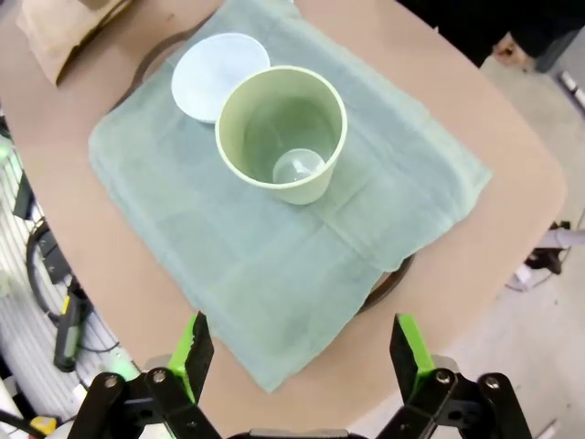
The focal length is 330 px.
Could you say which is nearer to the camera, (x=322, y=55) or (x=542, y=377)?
(x=322, y=55)

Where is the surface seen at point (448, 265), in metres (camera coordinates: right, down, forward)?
(0.172, 0.043, 0.348)

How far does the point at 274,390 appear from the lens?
36.1 cm

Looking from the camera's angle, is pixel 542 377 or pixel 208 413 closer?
pixel 208 413

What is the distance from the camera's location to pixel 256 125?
0.27m

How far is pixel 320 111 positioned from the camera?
255 mm

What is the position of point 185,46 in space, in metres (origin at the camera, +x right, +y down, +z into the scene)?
(-0.150, -0.244, 0.384)

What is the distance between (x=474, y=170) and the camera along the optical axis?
0.35 meters

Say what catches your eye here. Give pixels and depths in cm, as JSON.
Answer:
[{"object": "green cup", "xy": [281, 133], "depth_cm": 31.7}]

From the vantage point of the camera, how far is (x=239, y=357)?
1.184 ft

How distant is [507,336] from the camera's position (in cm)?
114.9

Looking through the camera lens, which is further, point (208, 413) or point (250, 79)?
point (208, 413)

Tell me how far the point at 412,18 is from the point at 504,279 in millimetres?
359

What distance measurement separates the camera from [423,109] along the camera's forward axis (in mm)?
362

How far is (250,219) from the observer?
0.37 metres

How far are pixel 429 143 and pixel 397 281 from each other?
15.4cm

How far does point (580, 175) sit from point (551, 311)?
0.64 meters

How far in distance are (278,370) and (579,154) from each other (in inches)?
64.09
